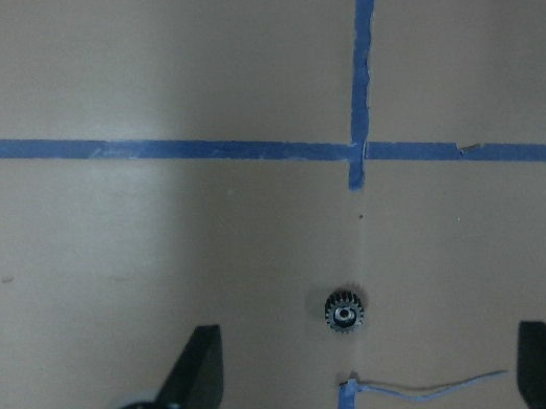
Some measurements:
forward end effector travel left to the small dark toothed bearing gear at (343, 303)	110mm
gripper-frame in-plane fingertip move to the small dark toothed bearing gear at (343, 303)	left 5mm, down 36mm
